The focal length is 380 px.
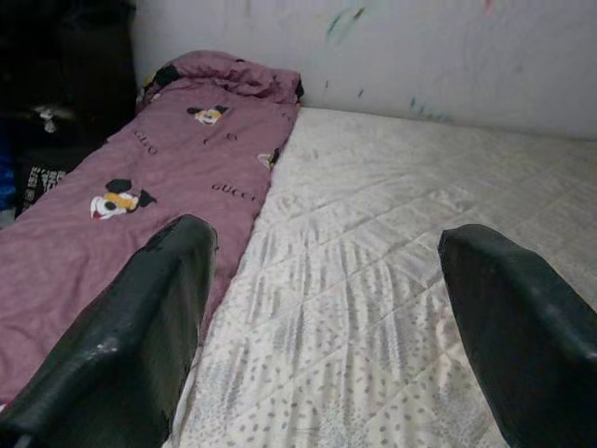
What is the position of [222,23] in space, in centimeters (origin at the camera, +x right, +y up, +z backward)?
(-24.3, 62.7, -120.9)

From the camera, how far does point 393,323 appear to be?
56.0cm

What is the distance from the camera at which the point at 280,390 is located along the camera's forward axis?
45.7 cm

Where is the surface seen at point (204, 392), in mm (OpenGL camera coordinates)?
(-110, -203, -444)

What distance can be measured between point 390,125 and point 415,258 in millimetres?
680

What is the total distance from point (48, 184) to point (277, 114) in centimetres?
66.0

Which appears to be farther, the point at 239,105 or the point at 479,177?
the point at 239,105

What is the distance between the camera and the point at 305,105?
1337 mm

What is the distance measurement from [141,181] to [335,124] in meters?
0.648

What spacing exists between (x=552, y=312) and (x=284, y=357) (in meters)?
0.468

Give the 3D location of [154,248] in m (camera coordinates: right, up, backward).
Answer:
(-0.029, -0.006, -0.077)

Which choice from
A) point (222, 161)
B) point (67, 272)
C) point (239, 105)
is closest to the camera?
point (67, 272)

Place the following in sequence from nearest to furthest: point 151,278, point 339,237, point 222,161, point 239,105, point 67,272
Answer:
point 151,278
point 67,272
point 339,237
point 222,161
point 239,105

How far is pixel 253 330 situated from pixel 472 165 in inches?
32.35

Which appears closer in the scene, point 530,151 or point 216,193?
point 216,193

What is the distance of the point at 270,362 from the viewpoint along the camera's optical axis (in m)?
0.487

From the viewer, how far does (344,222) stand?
2.505ft

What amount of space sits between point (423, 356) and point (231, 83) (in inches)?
39.98

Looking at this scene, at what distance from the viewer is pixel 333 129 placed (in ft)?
3.843

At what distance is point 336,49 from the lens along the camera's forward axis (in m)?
1.233

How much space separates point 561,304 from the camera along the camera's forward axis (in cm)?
6.3

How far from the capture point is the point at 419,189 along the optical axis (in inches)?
35.62

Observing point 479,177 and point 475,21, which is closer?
point 479,177
